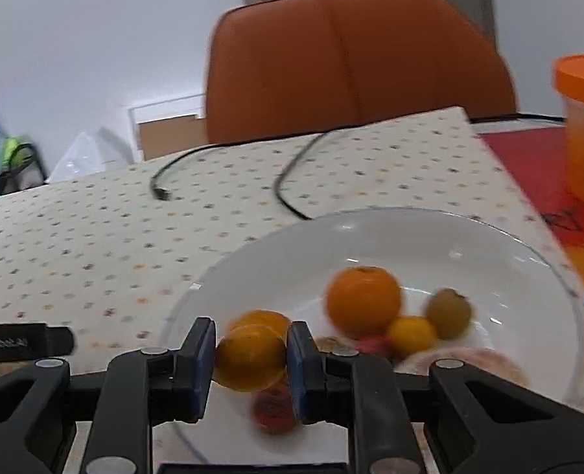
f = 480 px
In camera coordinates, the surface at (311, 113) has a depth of 26.2 inches.
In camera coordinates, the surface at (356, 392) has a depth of 3.3 inches.
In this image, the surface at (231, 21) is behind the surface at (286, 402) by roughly 16.1 inches.
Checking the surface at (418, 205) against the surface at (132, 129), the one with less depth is the surface at (418, 205).
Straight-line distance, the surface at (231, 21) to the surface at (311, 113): 6.8 inches.
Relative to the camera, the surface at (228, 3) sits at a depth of 61.3 inches.
